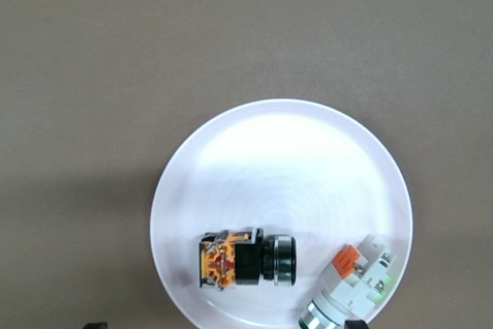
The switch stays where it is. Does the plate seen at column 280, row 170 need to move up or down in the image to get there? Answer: down
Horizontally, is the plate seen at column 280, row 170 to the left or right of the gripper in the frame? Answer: right
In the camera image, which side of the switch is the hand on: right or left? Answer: left
